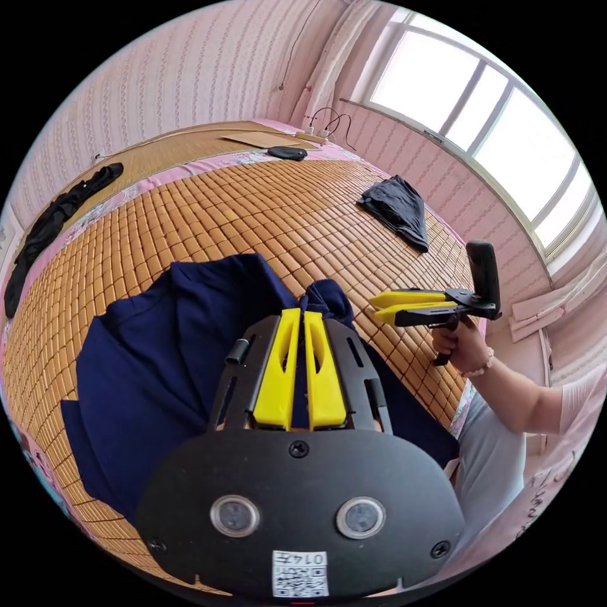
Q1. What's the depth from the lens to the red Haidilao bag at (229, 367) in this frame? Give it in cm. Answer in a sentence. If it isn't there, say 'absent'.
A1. absent

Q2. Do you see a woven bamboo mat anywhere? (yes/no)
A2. Yes

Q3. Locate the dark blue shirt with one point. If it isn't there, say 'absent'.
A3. (171, 367)

